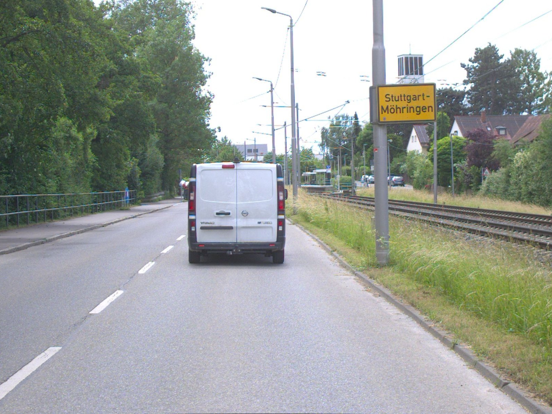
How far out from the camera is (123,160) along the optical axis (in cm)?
7641

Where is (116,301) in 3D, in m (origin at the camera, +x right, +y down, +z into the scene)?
(-2.11, 1.24, 15.60)

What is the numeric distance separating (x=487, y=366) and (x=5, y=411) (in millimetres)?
3890

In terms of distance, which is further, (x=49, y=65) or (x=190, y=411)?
(x=49, y=65)

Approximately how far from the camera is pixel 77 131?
173ft

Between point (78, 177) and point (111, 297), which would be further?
point (78, 177)

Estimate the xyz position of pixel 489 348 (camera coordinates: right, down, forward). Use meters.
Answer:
(1.84, 1.22, 10.22)

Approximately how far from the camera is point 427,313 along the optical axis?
13585mm

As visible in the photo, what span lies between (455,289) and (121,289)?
5.20 metres

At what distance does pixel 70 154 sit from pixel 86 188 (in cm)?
421

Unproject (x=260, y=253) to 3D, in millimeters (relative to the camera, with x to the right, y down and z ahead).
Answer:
(-275, 829, 21339)

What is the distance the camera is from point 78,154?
5450 centimetres

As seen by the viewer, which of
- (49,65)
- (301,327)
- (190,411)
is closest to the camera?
(190,411)

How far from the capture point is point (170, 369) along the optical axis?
31.9 feet

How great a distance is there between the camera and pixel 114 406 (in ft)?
26.6

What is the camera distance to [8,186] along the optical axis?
131ft

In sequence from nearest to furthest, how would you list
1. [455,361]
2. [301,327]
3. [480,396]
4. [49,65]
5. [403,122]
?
1. [480,396]
2. [455,361]
3. [301,327]
4. [403,122]
5. [49,65]

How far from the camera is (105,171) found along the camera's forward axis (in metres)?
72.8

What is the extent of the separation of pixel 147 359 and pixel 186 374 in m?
0.92

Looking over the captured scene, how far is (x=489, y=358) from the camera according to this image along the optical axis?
9.87 metres

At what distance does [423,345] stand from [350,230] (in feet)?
67.2

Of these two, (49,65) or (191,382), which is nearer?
(191,382)

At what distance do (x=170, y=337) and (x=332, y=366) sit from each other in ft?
8.25
